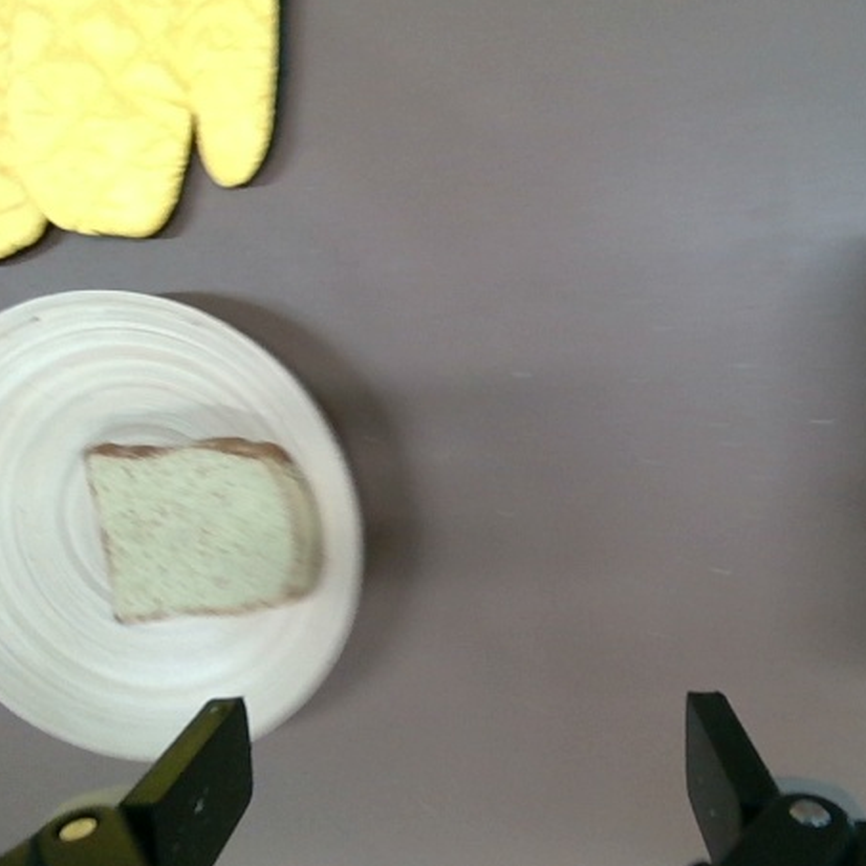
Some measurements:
The gripper should point straight at the plate at pixel (64, 373). How far must it move in each in-plane direction? Answer in millimeters. Number only. Positive means left and down.

268, -66

Moving forward 200 millimeters along where it's aimed, does the hand stay short of the plate at pixel (64, 373)? Answer yes or no.

yes

Please find the distance between the bread and the gripper's fingertips. Answer in millimeters. Number only.

339

